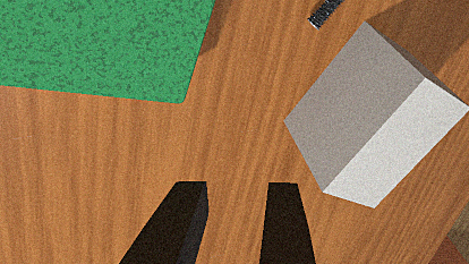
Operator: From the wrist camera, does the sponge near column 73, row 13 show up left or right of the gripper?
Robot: Hmm, left.
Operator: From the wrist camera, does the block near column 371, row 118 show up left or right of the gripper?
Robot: Hmm, right.
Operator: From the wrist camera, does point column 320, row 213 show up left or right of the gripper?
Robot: Hmm, right.
